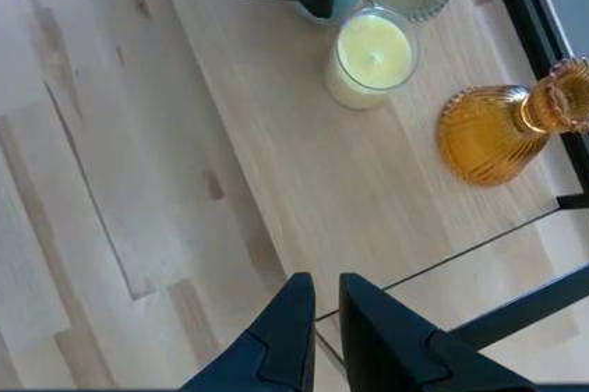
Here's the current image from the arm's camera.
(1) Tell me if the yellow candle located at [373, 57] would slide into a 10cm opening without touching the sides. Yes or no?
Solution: Yes.
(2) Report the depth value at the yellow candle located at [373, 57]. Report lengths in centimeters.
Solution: The camera is 26.8cm from the yellow candle located at [373, 57].
